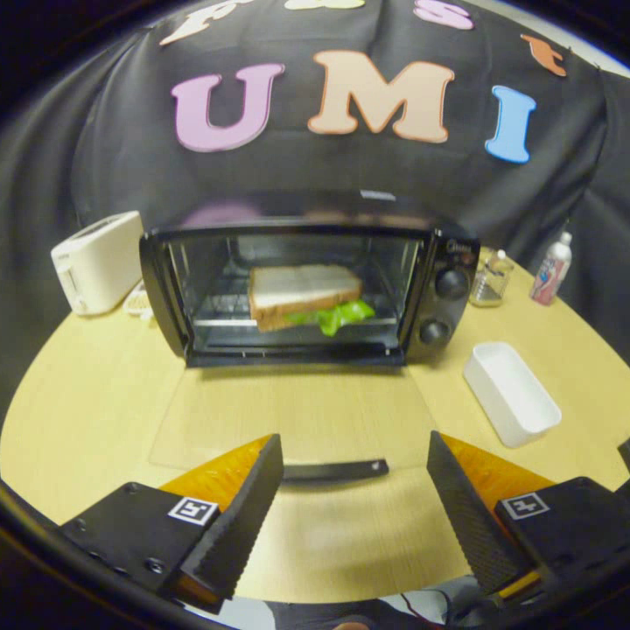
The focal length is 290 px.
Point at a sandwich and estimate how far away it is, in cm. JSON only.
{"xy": [306, 294], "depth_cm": 28.0}
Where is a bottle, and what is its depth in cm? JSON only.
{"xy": [556, 265], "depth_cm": 50.7}
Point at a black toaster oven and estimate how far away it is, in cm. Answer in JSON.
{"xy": [361, 234], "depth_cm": 24.1}
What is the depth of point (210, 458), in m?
0.220
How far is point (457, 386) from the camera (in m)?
0.338
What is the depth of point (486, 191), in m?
0.699
